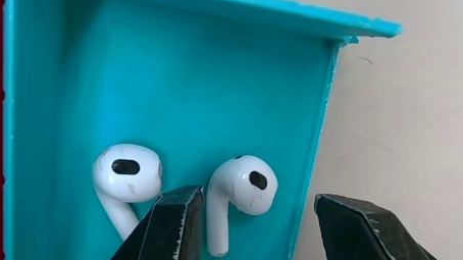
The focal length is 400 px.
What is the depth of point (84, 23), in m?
0.094
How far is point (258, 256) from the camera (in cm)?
12.0
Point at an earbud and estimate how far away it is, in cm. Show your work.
Location: (245, 183)
Edges: (207, 225), (267, 164)
Size in pixels = √((267 - 207)² + (225 - 164)²) = 86 px
True size ≈ 2.3 cm
Depth = focal length · true size / size in pixels = 400 · 2.3 / 86 = 10.7 cm
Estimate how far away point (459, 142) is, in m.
0.128
